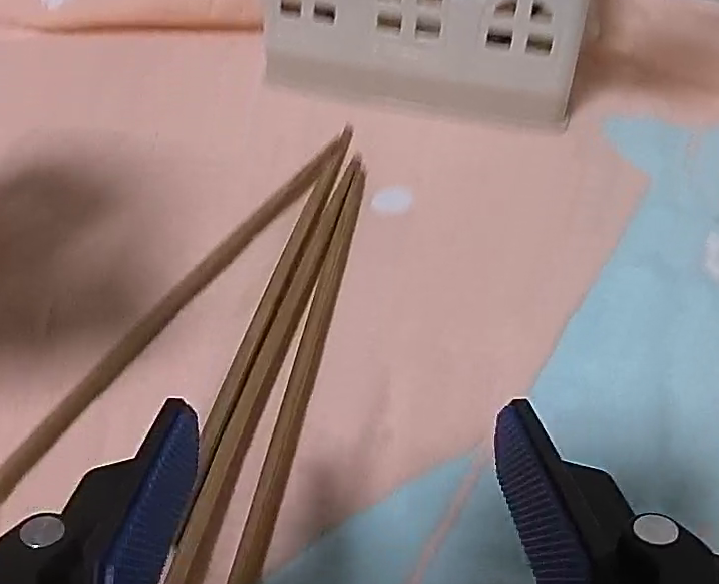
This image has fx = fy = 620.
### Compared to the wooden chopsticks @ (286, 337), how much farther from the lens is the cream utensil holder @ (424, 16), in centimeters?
8.2 cm.

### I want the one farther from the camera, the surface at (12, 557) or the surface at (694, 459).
The surface at (694, 459).

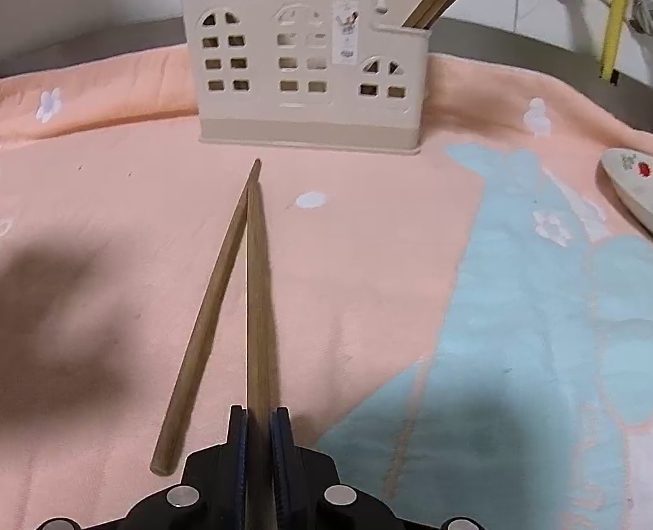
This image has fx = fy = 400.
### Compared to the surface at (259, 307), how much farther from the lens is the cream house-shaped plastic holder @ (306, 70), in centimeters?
10.9 cm.

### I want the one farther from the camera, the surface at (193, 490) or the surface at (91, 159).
The surface at (91, 159).

